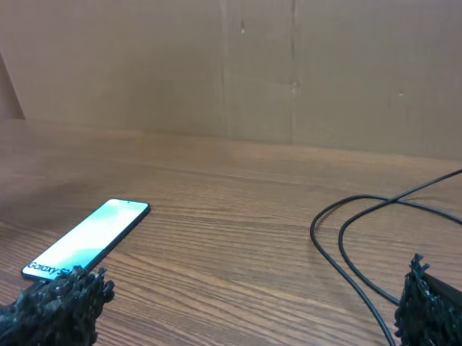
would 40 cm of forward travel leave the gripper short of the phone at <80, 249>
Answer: no
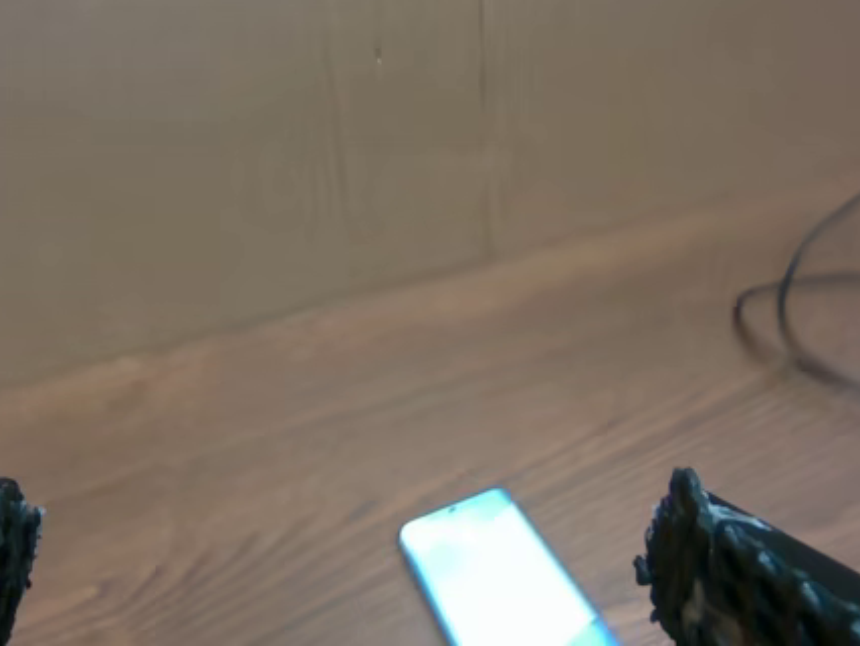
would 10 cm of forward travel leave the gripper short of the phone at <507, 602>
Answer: yes
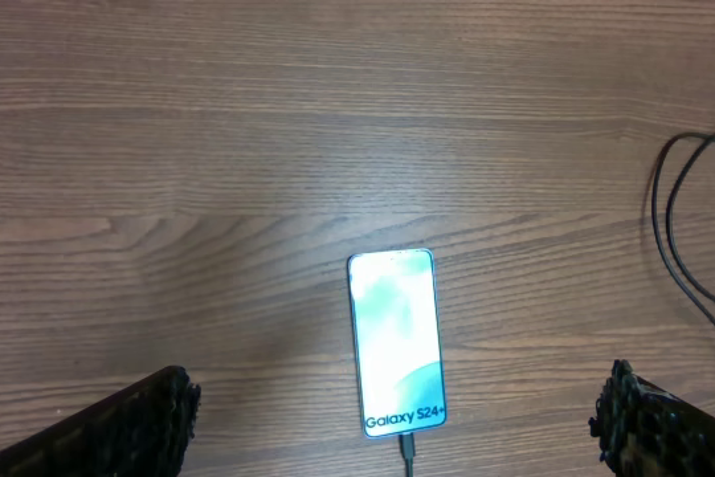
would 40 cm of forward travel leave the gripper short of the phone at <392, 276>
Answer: no
